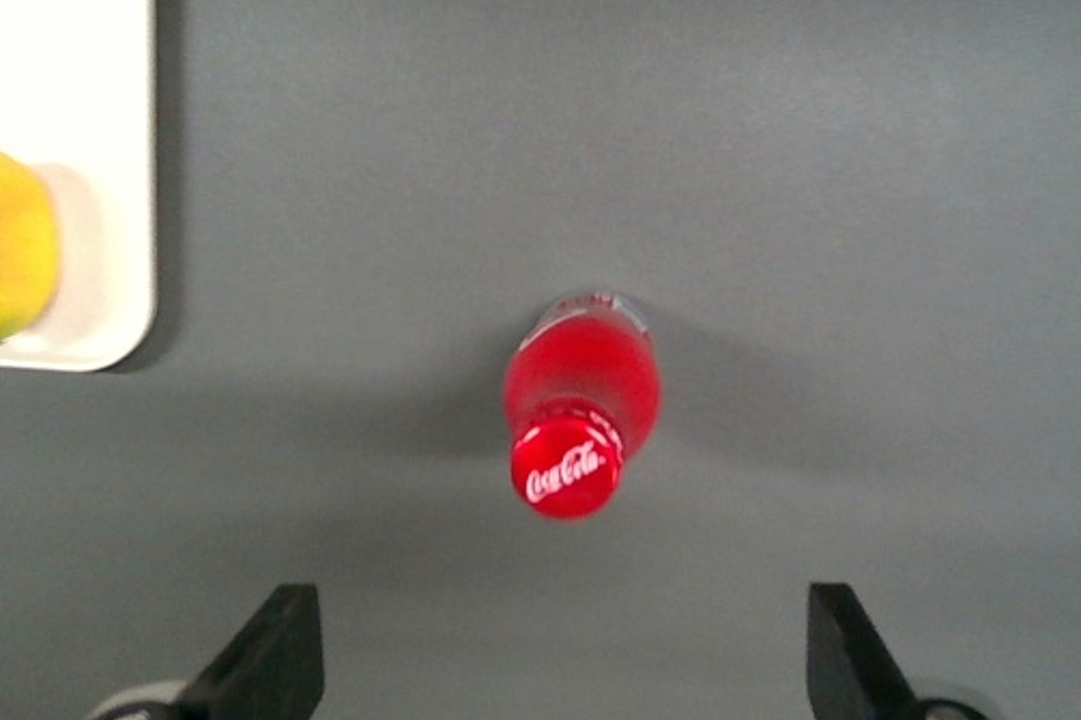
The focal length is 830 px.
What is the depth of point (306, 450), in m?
0.377
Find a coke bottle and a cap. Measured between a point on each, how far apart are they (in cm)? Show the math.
Coke bottle: at (585, 422), depth ≈ 20.2 cm
Cap: at (566, 458), depth ≈ 19.9 cm
Difference in the image plane ≈ 0.9 cm
Depth difference = 20.2 − 19.9 = 0.3 cm
Distance = √(difference in the image plane² + depth difference²) = √(0.9² + 0.3²) = 0.9 cm
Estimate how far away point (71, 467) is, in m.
0.379
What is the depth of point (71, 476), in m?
0.379
